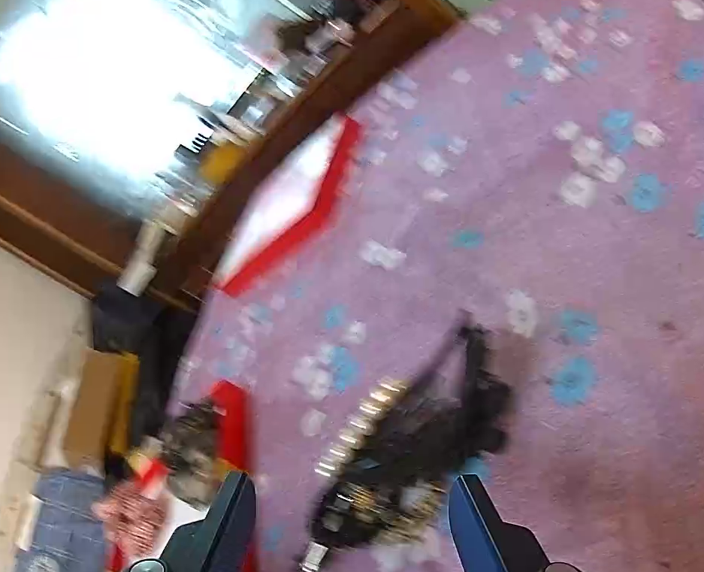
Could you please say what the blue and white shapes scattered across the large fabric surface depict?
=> Flowers
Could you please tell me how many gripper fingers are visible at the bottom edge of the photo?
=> Two
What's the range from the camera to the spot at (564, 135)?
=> 30.0 centimetres
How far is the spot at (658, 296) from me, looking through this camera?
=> 17.8 centimetres
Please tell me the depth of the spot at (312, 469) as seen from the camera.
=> 30.7 centimetres
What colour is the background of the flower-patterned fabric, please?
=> The fabric's background is a pinkish purple.
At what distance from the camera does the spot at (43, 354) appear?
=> 156.0 centimetres
